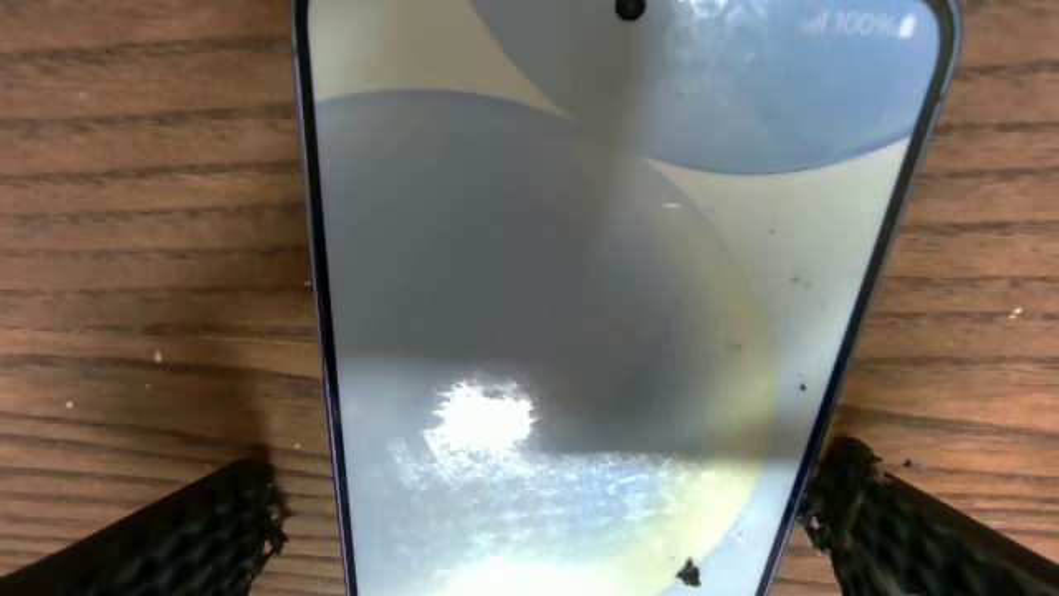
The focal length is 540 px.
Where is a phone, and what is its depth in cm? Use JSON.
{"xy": [613, 173], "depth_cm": 7.3}
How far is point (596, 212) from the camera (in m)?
0.07
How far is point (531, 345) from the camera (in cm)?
8.3
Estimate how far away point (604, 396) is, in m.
0.09
